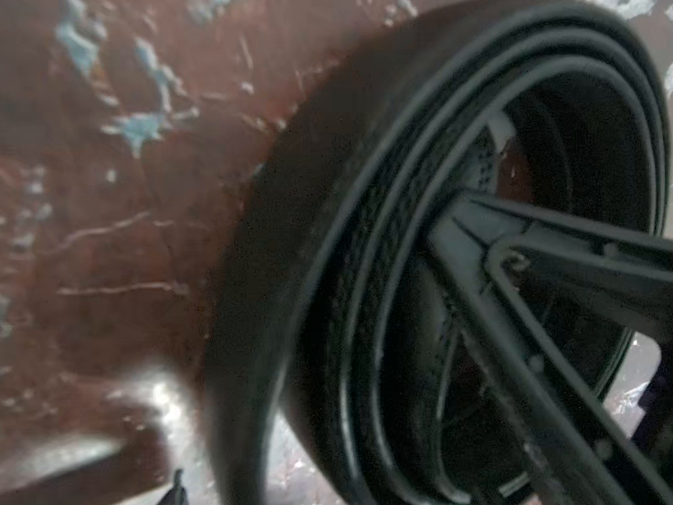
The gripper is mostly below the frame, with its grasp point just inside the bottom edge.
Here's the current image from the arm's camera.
[request] In the wrist view, how should the gripper be shifted to sit in line with the coiled belt, in cm? Return JSON. Positive means right and down.
[reply] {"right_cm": 4.0, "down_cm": -7.8}
[request] How much reach is still needed along the approach axis to get level with the coiled belt, in cm? Return JSON.
[reply] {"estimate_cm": 3.3}
